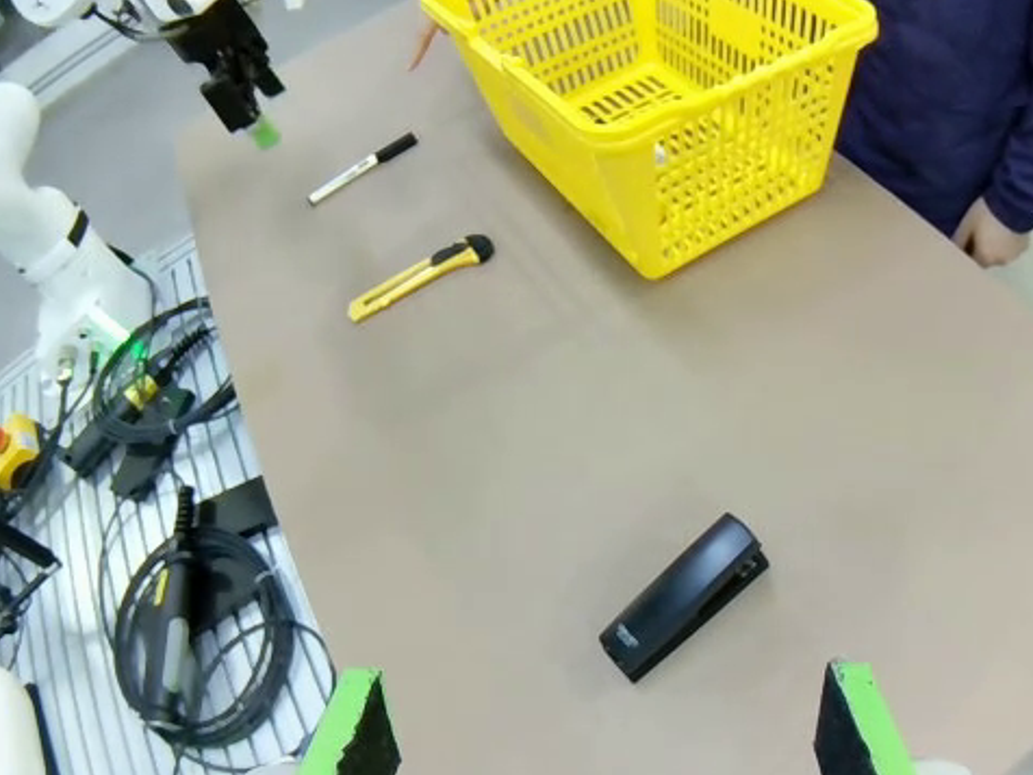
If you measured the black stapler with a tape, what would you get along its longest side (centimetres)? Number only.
11.3
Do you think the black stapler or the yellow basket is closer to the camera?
black stapler
